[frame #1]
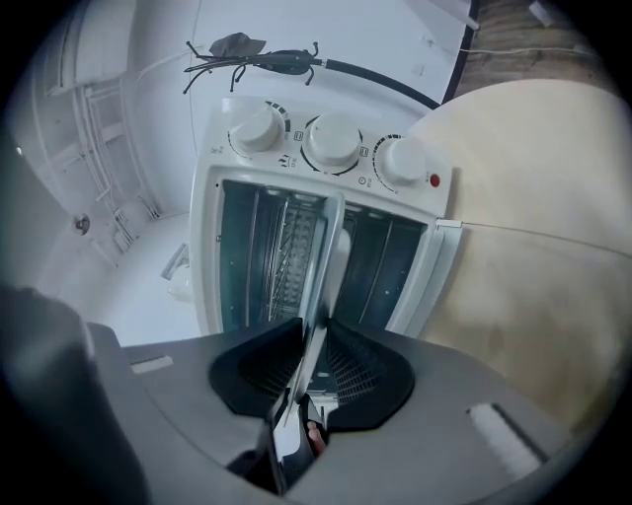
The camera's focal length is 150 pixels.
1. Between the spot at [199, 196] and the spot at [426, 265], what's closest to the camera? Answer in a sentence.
Depth-wise, of the spot at [199, 196] and the spot at [426, 265], the nearer is the spot at [199, 196].
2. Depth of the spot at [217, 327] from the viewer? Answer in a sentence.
In camera coordinates, the spot at [217, 327] has a depth of 149 mm.
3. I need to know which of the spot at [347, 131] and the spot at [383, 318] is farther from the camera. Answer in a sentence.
Checking the spot at [347, 131] against the spot at [383, 318], the farther from the camera turns out to be the spot at [383, 318].
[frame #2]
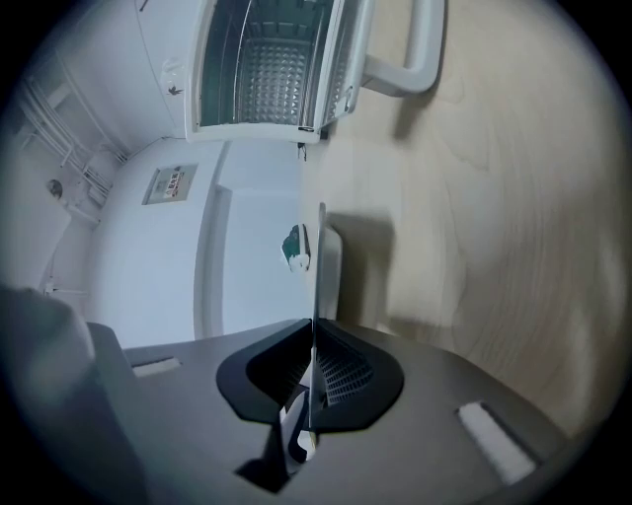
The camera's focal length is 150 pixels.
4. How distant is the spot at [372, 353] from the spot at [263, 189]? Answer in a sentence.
The real-world distance between the spot at [263, 189] and the spot at [372, 353] is approximately 1411 mm.
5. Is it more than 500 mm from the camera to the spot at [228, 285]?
Yes.
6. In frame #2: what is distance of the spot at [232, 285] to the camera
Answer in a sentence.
Relative to the camera, the spot at [232, 285] sits at a depth of 1032 mm.
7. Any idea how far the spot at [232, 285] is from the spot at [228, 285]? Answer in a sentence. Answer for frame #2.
The actual distance between the spot at [232, 285] and the spot at [228, 285] is close to 32 mm.
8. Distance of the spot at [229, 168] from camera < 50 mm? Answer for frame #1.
No.
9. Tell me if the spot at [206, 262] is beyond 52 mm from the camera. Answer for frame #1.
Yes.
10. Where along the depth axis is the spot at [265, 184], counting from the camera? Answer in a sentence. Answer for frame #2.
The estimated depth of the spot at [265, 184] from the camera is 1244 mm.
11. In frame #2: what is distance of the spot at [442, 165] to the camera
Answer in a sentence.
The spot at [442, 165] has a depth from the camera of 63 mm.
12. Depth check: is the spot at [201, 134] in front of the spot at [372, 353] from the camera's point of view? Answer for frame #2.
No.
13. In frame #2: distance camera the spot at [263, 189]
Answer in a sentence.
The picture puts the spot at [263, 189] at a depth of 1244 mm.
